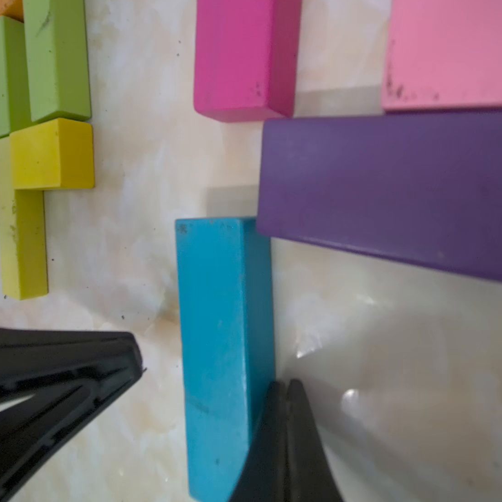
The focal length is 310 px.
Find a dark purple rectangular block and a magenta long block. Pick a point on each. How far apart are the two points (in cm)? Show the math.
Dark purple rectangular block: pixel (403, 193), depth ~ 6.5 cm
Magenta long block: pixel (241, 36), depth ~ 8.5 cm
Offset across the image ~ 5.7 cm
Depth offset = 8.5 - 6.5 = 2.0 cm
Distance = sqrt(offset across the image**2 + depth offset**2) = sqrt(5.7**2 + 2.0**2) = 6.0 cm
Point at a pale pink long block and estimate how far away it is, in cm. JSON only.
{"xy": [475, 36], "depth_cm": 5.7}
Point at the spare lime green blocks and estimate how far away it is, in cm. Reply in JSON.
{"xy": [55, 45], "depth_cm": 14.1}
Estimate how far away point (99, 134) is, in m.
0.15
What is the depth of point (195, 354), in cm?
9.7
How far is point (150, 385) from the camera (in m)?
0.14
